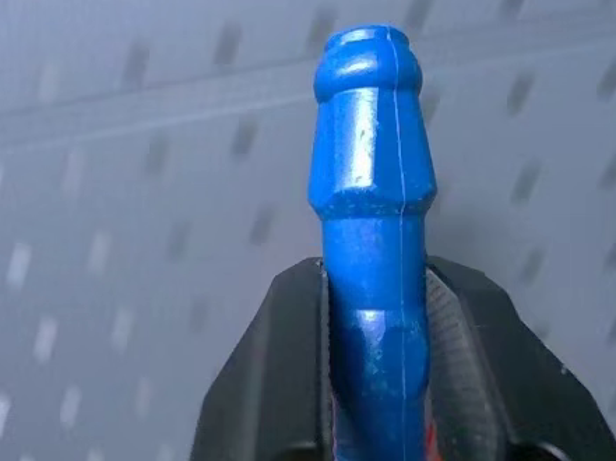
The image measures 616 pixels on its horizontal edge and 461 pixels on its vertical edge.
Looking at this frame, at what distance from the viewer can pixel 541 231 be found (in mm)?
142

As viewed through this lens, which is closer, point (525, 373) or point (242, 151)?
point (525, 373)

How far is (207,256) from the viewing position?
14.1 cm

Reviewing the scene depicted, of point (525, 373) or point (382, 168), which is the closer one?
point (525, 373)

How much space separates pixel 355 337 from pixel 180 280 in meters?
0.07

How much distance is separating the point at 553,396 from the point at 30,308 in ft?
0.42

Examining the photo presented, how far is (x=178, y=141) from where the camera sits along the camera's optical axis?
5.36 inches

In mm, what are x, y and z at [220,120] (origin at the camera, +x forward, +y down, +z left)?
(135, -27, 21)

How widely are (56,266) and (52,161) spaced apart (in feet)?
0.09

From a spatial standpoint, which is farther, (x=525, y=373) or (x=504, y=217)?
(x=504, y=217)

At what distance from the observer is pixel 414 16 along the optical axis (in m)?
0.13

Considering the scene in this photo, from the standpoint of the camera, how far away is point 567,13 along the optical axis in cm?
12.9

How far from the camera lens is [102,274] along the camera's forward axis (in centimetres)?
14.2

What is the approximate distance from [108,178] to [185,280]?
0.03m

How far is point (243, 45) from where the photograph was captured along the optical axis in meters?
0.13

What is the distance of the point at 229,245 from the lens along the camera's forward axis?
0.462ft

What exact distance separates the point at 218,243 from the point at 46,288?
0.04 metres

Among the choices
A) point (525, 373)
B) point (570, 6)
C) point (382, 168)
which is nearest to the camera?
point (525, 373)

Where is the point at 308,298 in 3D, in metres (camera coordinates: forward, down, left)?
(0.077, 0.009, 0.000)

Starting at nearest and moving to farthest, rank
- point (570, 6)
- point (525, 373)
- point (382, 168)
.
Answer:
point (525, 373)
point (382, 168)
point (570, 6)

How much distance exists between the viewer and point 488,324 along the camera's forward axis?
7.2 centimetres

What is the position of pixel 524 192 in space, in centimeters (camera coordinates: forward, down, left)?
(14.0, -1.0, -5.6)
